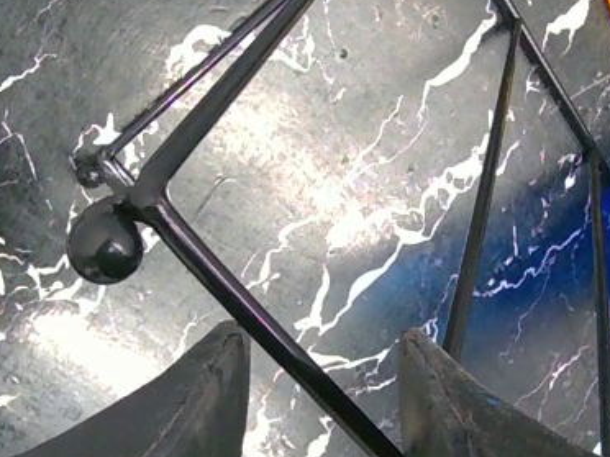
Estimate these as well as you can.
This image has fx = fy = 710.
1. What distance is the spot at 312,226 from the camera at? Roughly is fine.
Its depth is about 13 inches.
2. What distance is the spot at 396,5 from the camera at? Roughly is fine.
Its depth is about 13 inches.
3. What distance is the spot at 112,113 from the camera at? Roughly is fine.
Its depth is about 12 inches.
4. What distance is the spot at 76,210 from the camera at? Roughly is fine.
Its depth is about 12 inches.
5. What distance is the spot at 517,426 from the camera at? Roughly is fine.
Its depth is about 4 inches.
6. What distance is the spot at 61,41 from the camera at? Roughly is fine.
Its depth is about 11 inches.
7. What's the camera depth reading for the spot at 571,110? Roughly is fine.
I'd say 15 inches.
